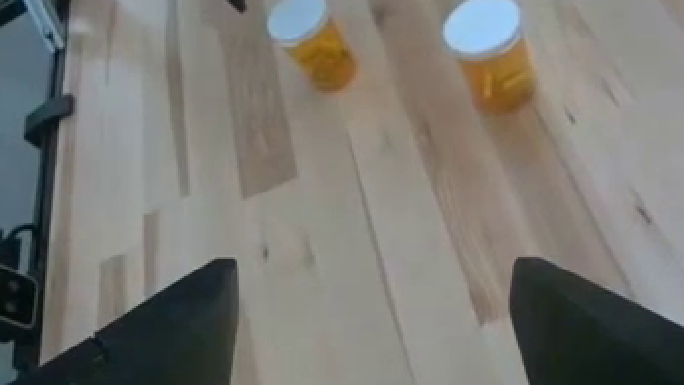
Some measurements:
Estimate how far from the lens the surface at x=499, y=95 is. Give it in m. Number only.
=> 0.405
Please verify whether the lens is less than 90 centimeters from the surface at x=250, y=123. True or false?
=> True.
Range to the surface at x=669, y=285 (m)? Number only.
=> 0.329
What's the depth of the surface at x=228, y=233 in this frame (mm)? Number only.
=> 458
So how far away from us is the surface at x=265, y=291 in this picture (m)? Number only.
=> 0.421
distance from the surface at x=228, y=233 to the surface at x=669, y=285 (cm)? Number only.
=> 27.7
